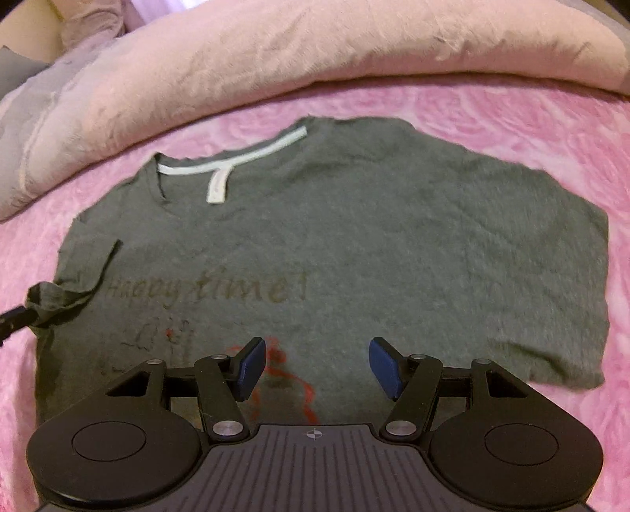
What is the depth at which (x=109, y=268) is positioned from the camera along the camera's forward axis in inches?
9.87

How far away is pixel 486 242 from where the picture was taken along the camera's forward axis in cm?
17.6

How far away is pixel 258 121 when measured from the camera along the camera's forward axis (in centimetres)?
30.0

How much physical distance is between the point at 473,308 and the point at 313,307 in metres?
0.099

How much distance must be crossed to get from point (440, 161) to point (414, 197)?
0.143 feet

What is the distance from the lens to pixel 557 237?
16.4cm

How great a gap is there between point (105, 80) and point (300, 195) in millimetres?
470

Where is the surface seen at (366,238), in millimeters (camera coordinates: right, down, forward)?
(35, -12, 197)

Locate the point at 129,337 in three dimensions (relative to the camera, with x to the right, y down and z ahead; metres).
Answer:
(-0.153, 0.065, 0.204)

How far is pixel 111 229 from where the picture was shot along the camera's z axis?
11.07 inches

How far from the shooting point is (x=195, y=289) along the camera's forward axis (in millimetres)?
210

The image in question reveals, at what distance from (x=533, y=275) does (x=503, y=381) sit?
0.413ft

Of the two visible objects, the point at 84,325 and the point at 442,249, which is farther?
the point at 84,325

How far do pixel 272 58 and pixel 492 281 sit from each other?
1.000ft

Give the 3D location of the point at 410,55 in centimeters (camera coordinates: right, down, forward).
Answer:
(10.0, -21.4, 24.8)

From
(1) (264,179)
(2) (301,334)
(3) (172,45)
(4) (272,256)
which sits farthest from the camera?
(3) (172,45)

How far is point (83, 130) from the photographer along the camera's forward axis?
0.345 meters

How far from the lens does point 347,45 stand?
0.832 feet

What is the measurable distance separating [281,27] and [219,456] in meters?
0.377

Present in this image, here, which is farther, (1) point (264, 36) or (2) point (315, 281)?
(1) point (264, 36)

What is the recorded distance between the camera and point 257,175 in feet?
0.825

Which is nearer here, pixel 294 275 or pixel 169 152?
pixel 294 275

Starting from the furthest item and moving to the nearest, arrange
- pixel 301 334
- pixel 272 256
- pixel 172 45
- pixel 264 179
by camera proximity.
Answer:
pixel 172 45, pixel 264 179, pixel 272 256, pixel 301 334
